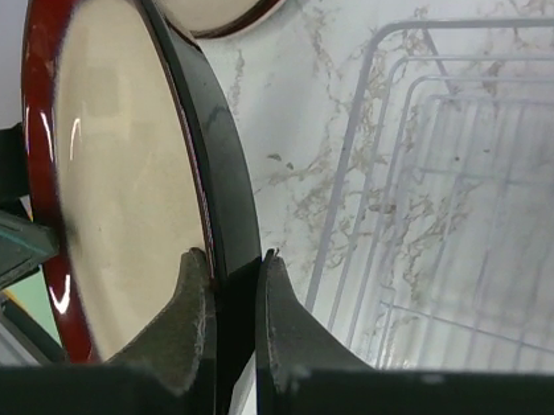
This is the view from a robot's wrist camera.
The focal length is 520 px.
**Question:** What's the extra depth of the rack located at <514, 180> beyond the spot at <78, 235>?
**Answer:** Roughly 14.5 cm.

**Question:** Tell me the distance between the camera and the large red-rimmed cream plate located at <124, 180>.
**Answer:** It's 20.9 cm away.

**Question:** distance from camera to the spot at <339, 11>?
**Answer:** Roughly 51.5 cm from the viewpoint.

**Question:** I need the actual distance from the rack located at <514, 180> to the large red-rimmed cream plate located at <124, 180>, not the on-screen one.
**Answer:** Just about 31.0 cm.

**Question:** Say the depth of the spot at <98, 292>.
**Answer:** Maybe 25.0 cm.

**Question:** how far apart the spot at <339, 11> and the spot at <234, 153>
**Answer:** It's about 43.3 cm.

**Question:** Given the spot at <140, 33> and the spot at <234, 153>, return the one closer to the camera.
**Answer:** The spot at <234, 153> is nearer the lens.

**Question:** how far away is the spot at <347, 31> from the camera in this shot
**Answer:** Its depth is about 50.6 cm.

